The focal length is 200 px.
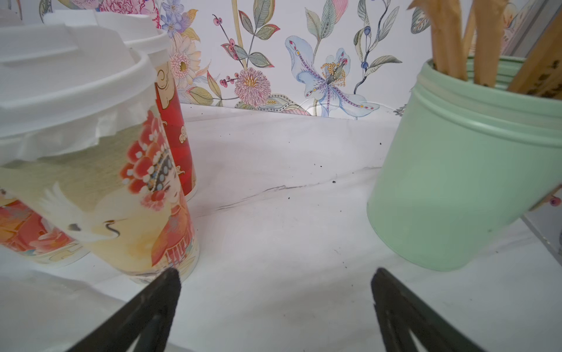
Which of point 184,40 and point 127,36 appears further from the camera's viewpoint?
point 184,40

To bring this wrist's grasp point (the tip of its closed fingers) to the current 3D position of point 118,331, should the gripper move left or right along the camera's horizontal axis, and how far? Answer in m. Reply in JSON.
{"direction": "left", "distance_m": 0.049}

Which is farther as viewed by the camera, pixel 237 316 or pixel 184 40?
pixel 184 40

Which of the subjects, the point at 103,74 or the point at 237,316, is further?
the point at 237,316

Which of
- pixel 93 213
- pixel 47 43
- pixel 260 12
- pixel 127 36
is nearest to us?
pixel 47 43

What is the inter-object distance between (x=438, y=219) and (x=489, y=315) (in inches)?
3.27

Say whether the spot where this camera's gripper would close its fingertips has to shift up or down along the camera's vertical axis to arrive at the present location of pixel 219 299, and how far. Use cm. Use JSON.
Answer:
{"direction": "down", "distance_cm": 5.6}

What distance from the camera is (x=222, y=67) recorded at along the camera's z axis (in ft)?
1.53

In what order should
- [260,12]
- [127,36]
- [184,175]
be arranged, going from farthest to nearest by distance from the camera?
[260,12] → [184,175] → [127,36]

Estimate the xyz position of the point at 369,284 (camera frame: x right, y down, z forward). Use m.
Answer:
(0.088, 0.099, 0.181)

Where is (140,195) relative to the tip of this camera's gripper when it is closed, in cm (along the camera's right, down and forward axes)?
(-7.6, -3.7, 1.6)

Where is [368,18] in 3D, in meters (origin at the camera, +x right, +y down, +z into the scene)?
(0.171, -0.254, 0.356)

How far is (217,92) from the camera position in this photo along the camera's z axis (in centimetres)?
50.1

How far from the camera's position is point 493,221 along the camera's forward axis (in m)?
0.15

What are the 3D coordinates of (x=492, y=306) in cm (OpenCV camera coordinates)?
(18.5, 10.9, 16.7)

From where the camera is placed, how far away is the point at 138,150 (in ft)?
0.33

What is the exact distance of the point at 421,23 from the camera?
1.118ft

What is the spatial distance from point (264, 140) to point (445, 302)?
0.30 m

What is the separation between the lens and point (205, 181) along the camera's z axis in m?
0.28

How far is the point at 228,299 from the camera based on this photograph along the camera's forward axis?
0.17 metres

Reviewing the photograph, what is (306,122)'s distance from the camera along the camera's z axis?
406 millimetres

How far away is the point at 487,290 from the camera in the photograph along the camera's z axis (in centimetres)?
17.6

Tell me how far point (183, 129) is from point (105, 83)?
14.7 cm

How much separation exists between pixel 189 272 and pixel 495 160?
0.25 m

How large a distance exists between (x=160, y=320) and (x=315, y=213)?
0.607ft

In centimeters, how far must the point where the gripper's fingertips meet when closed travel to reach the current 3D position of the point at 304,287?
10.2

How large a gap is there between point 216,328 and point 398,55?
481 mm
